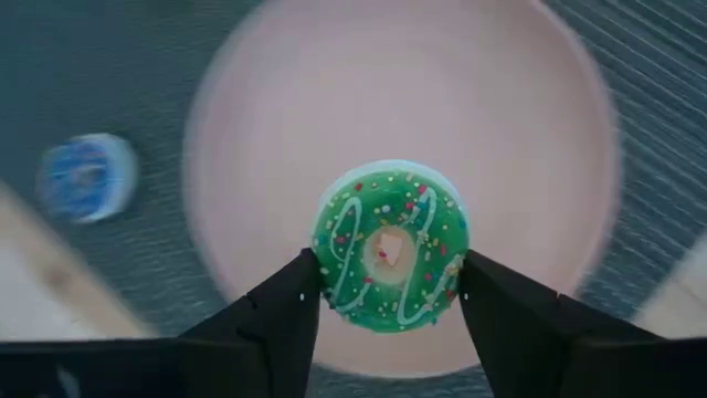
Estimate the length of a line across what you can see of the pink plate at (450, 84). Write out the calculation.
Real span ≈ 19.6 cm
Edges: (186, 151), (617, 142)
Apparent span = √((617 - 186)² + (151 - 142)²) = 431 px
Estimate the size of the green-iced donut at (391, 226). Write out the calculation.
Real span ≈ 4.7 cm
Edges: (368, 327), (409, 163)
Apparent span = √((409 - 368)² + (327 - 163)²) = 169 px
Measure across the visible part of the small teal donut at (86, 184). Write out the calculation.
Real span ≈ 5.0 cm
Edges: (87, 135), (87, 222)
Apparent span = 222 - 135 = 87 px
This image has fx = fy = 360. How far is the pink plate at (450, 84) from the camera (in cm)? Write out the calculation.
Distance = focal length × real span / apparent span = 360 × 19.6 / 431 = 16.4 cm
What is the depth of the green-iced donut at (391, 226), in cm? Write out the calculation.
Distance = focal length × real span / apparent span = 360 × 4.7 / 169 = 10.0 cm
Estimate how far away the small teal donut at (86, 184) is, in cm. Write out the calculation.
Distance = focal length × real span / apparent span = 360 × 5.0 / 87 = 20.7 cm
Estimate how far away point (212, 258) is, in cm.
17.3
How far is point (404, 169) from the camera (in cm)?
9.8
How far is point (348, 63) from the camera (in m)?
0.187
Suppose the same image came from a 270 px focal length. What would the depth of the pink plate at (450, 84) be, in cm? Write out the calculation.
Distance = focal length × real span / apparent span = 270 × 19.6 / 431 = 12.3 cm
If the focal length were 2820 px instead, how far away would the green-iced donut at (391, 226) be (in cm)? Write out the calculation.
Distance = focal length × real span / apparent span = 2820 × 4.7 / 169 = 78.4 cm
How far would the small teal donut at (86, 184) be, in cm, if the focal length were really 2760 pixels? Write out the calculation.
Distance = focal length × real span / apparent span = 2760 × 5.0 / 87 = 158.6 cm
